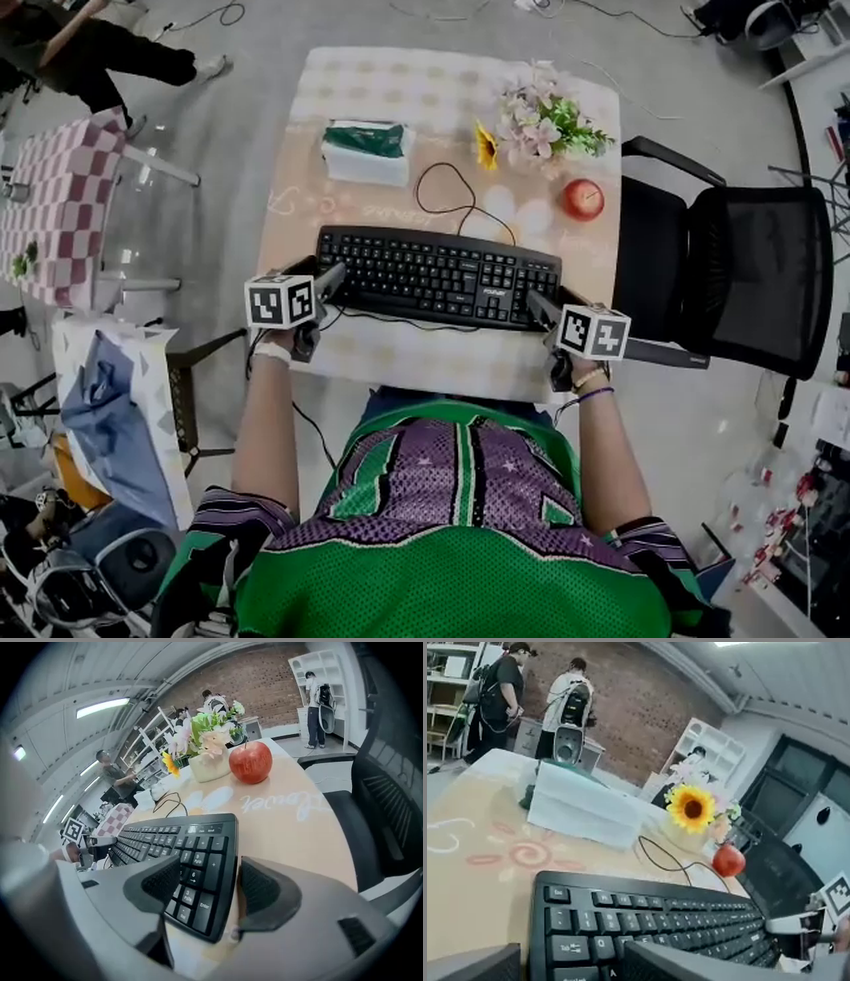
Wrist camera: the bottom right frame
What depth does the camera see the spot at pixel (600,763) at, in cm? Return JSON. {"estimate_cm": 320.8}
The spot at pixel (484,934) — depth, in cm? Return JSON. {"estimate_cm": 6.6}
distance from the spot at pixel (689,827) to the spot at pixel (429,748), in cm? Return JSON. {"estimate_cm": 304.1}
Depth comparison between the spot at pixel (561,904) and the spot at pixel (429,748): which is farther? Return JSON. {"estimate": "spot at pixel (429,748)"}
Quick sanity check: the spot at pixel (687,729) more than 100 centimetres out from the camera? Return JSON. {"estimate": true}
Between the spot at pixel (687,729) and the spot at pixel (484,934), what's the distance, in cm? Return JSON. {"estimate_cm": 361.6}
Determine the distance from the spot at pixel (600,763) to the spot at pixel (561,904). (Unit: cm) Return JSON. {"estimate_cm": 329.0}
